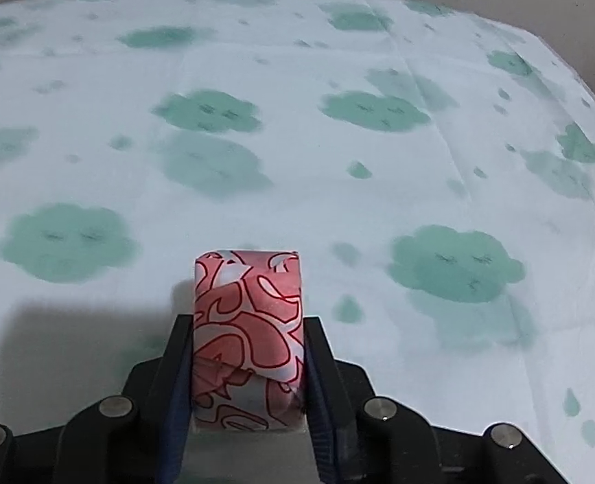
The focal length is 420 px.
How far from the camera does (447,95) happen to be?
0.954ft

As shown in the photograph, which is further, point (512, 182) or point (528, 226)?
point (512, 182)

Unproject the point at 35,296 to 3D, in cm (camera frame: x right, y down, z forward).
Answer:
(-11.3, 2.6, 15.7)

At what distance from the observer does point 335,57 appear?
0.307 metres

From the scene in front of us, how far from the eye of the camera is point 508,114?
0.290 m

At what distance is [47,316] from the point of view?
6.05 inches

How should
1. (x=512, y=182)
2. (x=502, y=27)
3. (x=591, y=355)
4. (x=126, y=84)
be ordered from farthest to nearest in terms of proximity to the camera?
(x=502, y=27) → (x=126, y=84) → (x=512, y=182) → (x=591, y=355)

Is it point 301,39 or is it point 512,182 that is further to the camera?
point 301,39

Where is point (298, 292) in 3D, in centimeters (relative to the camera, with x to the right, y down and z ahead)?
(0.0, 1.4, 11.3)

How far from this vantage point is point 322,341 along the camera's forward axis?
0.349ft

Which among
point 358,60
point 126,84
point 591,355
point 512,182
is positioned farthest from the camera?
point 358,60

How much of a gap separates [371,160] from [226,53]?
0.148m

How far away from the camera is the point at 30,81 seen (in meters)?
0.257

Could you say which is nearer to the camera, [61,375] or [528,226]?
[61,375]

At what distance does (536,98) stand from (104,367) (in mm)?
374

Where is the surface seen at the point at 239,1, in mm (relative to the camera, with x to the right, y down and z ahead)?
(-53, -239, 368)

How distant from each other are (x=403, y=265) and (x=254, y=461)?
10.8cm

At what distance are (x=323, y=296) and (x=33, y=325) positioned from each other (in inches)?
4.88

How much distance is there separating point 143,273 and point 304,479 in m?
0.107

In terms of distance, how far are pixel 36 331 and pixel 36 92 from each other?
0.194 metres

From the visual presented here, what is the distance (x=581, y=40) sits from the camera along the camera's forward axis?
1.052m

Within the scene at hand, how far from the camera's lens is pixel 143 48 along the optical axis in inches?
11.53

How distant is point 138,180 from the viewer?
0.676 ft
